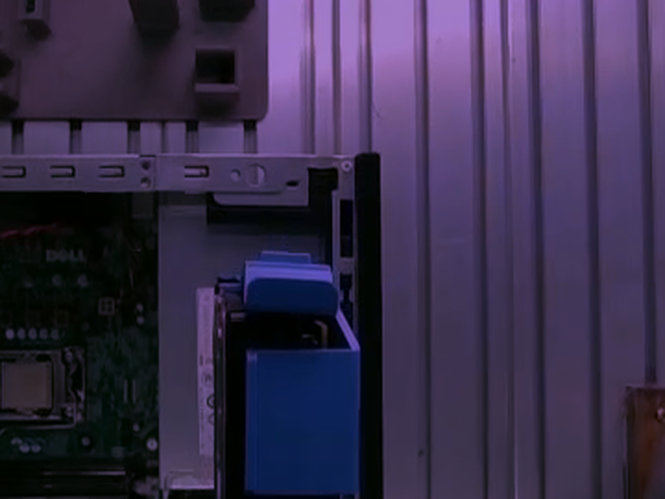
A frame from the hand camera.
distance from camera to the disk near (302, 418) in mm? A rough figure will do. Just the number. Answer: 124
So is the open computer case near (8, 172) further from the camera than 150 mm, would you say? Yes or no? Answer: yes
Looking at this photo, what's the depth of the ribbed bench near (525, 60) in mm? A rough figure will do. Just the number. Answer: 533
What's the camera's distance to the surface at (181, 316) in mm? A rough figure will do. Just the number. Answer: 334
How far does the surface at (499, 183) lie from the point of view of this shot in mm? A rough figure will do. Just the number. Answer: 528
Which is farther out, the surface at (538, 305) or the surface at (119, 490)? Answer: surface at (538, 305)
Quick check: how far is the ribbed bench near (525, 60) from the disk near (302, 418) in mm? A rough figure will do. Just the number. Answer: 461
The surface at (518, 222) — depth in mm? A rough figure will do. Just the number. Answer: 530
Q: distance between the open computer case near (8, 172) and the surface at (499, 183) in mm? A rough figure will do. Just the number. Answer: 340
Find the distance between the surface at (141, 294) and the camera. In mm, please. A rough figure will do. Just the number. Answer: 466
